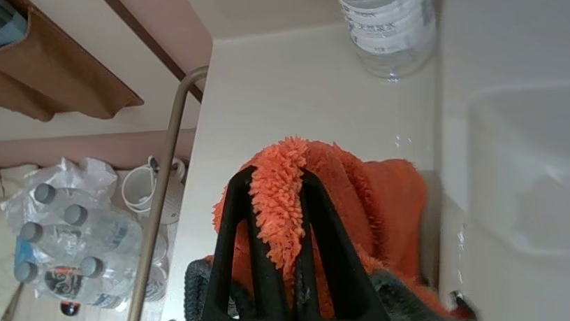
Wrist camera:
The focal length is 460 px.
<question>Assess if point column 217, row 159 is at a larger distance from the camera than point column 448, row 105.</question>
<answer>Yes</answer>
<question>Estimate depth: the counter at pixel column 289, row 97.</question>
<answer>438 mm</answer>
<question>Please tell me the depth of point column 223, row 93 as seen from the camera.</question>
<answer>465 mm</answer>
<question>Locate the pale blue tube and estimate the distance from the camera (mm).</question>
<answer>I can't answer that: there isn't a pale blue tube in the photo.</answer>
